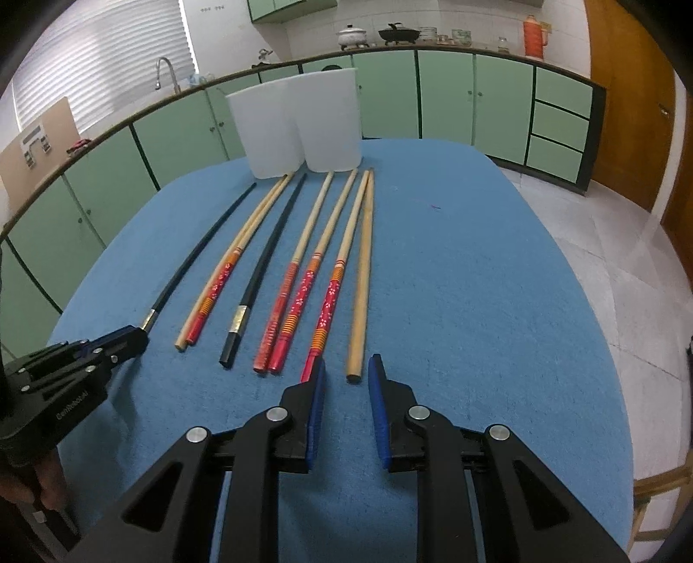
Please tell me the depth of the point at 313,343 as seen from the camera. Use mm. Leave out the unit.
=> 136
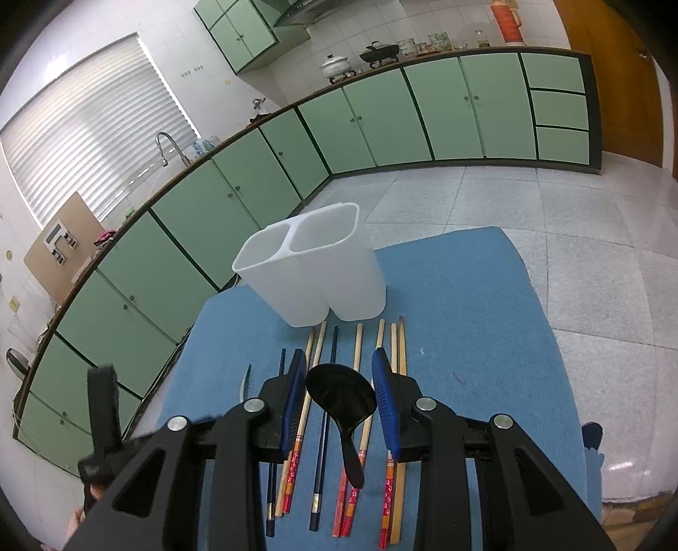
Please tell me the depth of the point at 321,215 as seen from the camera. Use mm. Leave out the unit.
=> 284
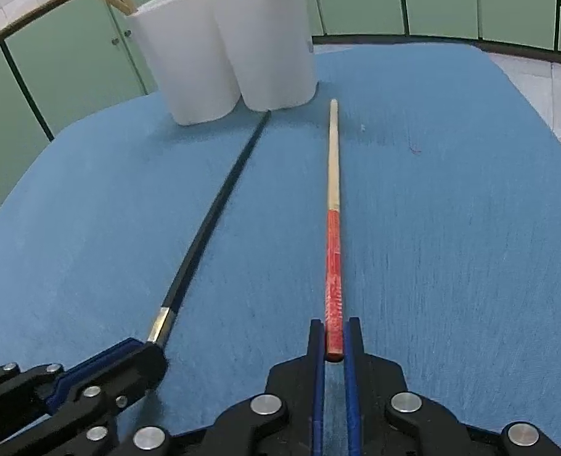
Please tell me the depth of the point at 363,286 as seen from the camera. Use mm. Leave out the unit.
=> 168
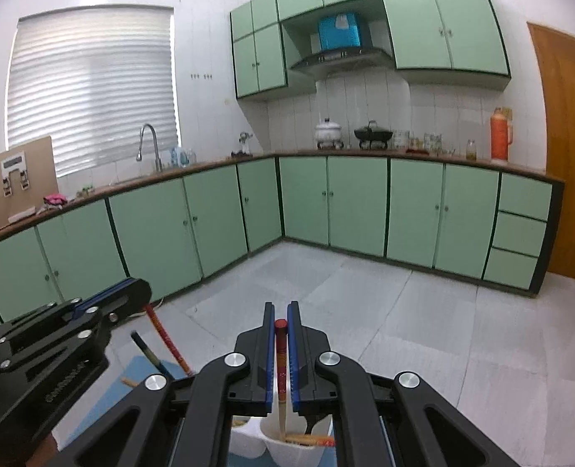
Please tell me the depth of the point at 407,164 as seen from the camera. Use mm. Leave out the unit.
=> 1422
